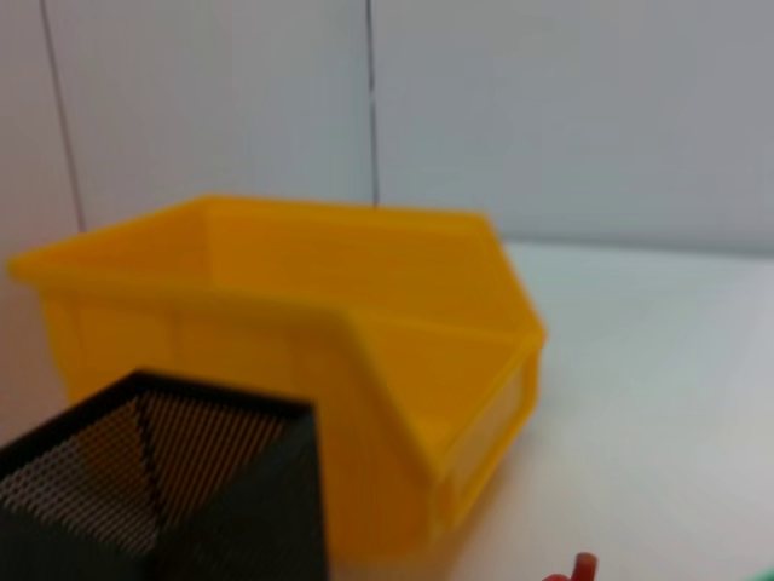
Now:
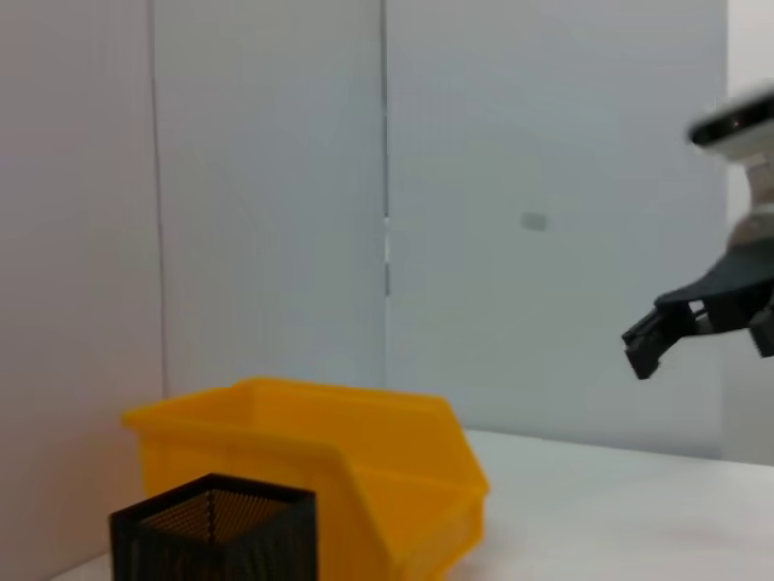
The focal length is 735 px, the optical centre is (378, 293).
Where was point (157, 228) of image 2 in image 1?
out of view
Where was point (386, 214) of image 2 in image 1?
out of view
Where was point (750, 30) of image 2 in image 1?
out of view
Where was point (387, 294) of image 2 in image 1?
[370, 74]
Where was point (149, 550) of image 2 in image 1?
[24, 543]
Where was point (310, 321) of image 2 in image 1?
[274, 113]
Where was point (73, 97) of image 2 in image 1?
out of view
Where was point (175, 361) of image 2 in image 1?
[89, 176]
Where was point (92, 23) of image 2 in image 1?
out of view
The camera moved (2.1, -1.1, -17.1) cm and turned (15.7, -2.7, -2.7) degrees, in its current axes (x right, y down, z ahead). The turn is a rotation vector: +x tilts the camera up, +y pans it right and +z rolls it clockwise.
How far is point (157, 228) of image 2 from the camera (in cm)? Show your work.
Match in image 1: out of view, so can't triangulate
Depth ≈ 60.2 cm
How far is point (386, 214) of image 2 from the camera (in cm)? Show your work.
Match in image 1: out of view, so can't triangulate
Depth ≈ 93.0 cm
